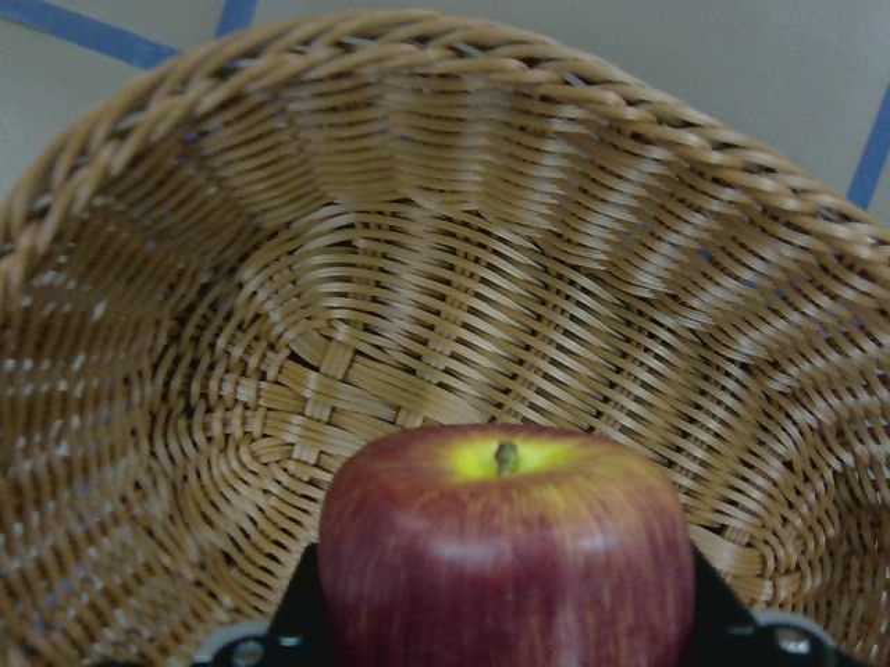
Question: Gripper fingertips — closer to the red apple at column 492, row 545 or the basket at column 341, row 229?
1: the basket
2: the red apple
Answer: 2

